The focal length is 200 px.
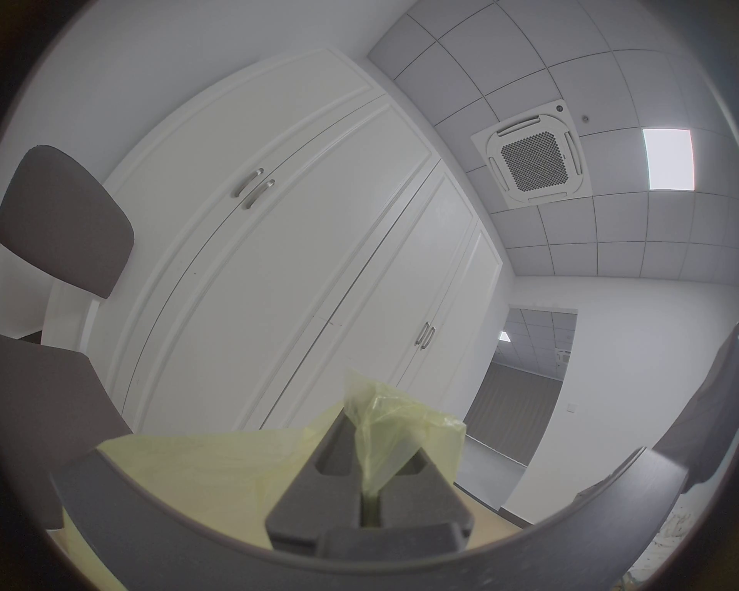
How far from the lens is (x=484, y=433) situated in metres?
4.91

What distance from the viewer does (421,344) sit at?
805mm

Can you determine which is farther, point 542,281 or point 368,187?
point 542,281

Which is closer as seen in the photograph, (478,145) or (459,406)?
(478,145)

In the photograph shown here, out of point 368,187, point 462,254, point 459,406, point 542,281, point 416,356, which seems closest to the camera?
point 368,187

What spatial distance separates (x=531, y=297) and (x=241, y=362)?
3181mm

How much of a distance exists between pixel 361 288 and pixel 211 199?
1.658 feet

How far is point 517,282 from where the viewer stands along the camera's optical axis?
260.1cm

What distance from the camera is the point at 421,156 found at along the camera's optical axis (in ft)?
2.47

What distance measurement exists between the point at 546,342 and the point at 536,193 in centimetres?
364.2

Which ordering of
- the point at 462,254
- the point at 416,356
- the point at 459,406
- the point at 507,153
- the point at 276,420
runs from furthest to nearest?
the point at 459,406 → the point at 507,153 → the point at 462,254 → the point at 416,356 → the point at 276,420

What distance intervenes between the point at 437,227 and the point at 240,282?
772mm

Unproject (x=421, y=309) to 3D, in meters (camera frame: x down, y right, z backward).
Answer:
(0.056, 0.211, -0.791)

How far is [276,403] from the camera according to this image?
516 millimetres

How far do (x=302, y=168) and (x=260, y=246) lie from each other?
0.872 ft

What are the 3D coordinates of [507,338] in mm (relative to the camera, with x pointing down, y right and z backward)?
(1069, 3500, -4363)

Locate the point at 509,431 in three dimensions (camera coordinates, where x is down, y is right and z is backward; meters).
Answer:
(4.091, 4.251, -4.512)

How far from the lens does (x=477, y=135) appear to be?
138.6cm

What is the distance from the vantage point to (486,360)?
227.5 cm

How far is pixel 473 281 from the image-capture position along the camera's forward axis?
0.99 metres

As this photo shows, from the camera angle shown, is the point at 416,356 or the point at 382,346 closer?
the point at 382,346

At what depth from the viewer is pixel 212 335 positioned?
0.42 m

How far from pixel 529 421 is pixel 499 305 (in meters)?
5.05
